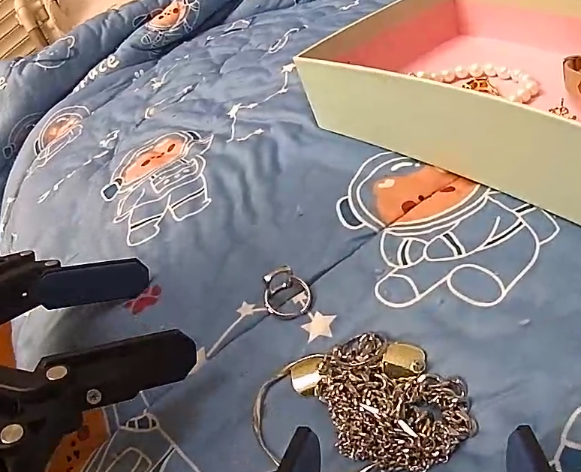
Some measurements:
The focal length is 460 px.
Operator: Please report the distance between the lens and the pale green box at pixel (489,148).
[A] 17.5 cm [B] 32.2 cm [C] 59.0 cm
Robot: [A]
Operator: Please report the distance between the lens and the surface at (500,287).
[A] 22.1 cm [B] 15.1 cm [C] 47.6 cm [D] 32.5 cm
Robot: [B]
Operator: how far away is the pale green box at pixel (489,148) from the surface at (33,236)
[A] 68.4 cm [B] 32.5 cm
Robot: [B]
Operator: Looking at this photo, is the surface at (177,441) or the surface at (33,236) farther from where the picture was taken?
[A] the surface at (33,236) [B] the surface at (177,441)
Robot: [A]
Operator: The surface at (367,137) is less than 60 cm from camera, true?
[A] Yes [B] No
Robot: [A]
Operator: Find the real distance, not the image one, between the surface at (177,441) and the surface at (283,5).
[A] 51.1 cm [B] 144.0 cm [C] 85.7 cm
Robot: [A]
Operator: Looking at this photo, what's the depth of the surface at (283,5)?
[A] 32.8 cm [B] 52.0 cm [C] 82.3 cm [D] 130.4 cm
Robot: [B]
